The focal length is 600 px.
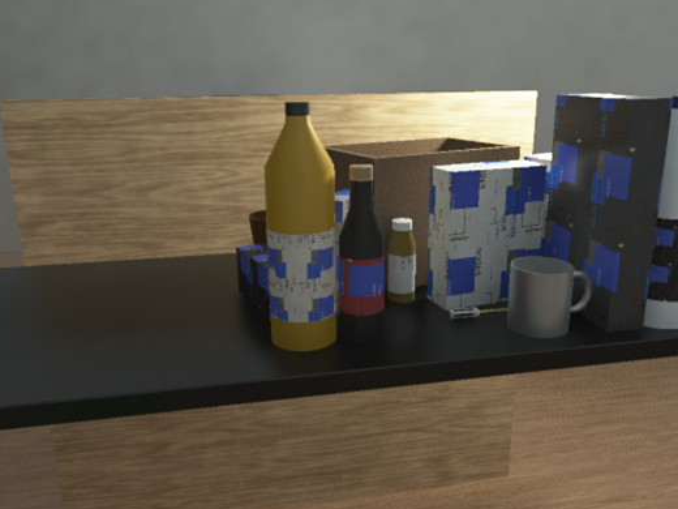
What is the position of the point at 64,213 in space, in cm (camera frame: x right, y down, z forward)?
(-60.4, -9.0, 133.5)

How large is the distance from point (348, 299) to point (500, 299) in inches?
10.99

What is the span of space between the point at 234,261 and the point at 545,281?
603 millimetres

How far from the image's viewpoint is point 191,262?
1.159m

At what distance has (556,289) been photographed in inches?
31.13

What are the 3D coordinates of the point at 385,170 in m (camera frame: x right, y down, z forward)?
(0.071, -0.129, 0.928)

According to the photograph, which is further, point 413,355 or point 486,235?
point 486,235

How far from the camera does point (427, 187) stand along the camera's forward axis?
97.5 cm

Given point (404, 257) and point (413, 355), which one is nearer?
point (413, 355)

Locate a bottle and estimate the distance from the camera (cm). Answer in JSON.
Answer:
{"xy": [361, 262], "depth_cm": 77.1}

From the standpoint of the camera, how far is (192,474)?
157.3cm

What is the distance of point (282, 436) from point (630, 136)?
1.166 metres

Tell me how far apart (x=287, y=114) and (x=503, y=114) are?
2.890ft

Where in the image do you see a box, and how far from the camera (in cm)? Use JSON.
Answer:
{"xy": [481, 229], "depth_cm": 89.1}

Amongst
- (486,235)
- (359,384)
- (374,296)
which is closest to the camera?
(359,384)

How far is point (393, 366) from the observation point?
741 mm

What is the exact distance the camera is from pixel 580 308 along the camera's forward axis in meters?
0.846

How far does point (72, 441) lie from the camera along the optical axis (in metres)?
1.487

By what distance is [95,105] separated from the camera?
1286mm
